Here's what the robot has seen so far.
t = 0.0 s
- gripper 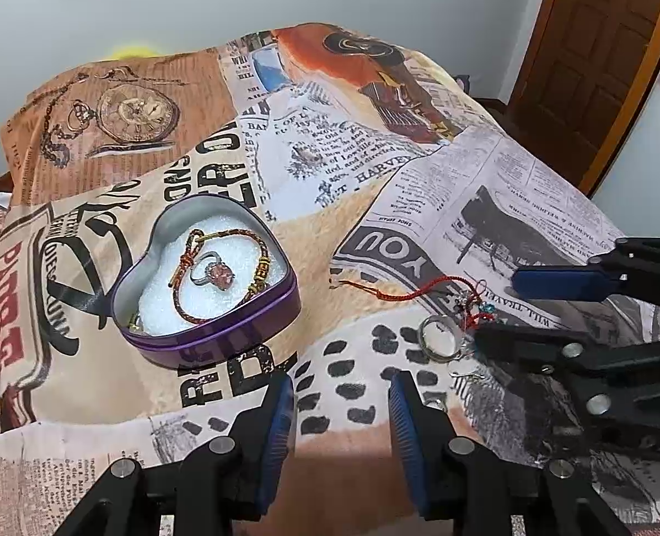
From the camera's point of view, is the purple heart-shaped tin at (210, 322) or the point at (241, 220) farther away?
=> point at (241, 220)
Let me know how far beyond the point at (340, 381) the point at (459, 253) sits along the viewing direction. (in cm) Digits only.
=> 6.0
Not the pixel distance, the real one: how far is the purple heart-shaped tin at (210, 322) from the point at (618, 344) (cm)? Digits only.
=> 22.0
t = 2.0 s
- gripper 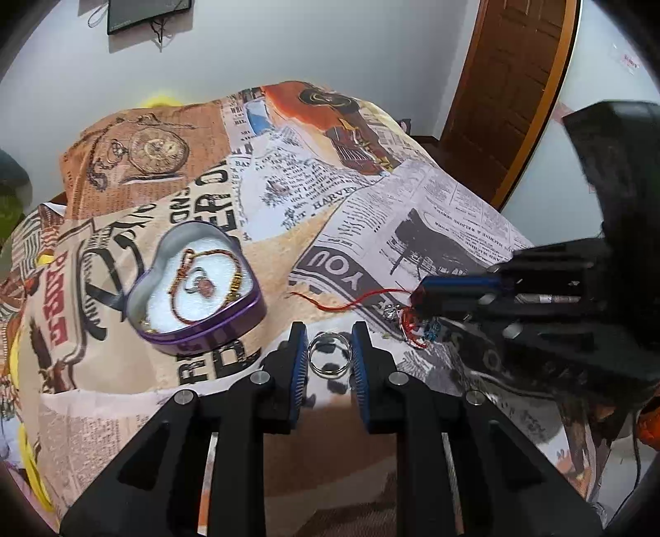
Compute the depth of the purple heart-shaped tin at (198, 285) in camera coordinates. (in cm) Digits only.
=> 16.0
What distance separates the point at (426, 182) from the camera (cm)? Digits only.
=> 30.8
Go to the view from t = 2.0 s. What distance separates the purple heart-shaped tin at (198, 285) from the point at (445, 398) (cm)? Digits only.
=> 16.2
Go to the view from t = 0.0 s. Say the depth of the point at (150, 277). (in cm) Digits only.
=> 17.9
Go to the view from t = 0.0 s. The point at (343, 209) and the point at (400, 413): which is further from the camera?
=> point at (343, 209)
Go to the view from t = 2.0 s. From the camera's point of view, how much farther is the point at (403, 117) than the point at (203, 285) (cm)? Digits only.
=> 151.1
